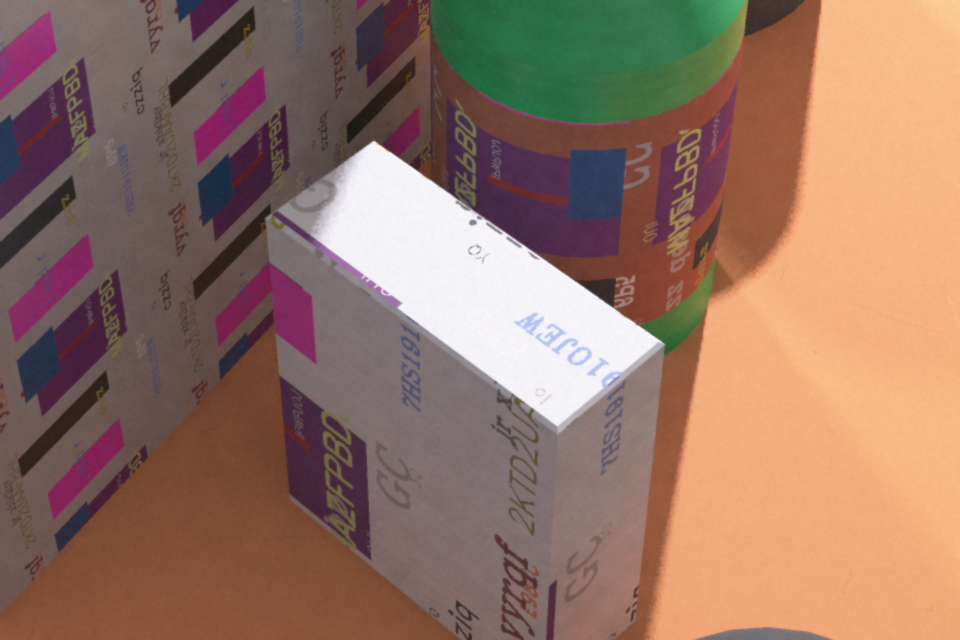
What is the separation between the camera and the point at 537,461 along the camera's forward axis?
393 mm

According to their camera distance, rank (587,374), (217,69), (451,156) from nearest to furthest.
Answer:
(587,374) → (217,69) → (451,156)

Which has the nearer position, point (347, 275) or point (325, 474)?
point (347, 275)

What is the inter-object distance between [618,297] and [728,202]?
65 mm

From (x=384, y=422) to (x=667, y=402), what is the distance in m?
0.091

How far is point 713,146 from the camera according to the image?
466 millimetres

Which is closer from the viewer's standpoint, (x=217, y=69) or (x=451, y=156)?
(x=217, y=69)

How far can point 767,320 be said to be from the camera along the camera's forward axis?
1.680 feet

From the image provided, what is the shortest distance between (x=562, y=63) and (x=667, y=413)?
0.095 meters

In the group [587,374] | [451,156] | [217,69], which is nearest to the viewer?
[587,374]

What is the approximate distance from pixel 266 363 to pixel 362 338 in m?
0.093

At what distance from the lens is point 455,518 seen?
42.7 cm

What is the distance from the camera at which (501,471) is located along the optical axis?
0.404 metres

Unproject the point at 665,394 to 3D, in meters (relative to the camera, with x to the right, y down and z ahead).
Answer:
(0.040, 0.016, 0.498)

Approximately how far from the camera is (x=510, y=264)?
406 millimetres

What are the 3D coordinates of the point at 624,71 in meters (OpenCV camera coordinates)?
(0.027, -0.046, 0.433)

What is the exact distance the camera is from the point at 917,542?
0.473m

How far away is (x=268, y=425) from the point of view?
0.491m

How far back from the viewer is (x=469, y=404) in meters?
0.399

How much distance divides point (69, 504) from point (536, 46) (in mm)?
131

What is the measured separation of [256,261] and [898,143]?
16.0cm

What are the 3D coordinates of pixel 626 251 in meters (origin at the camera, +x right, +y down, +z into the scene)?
(0.030, -0.014, 0.471)

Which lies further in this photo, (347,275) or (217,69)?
(217,69)
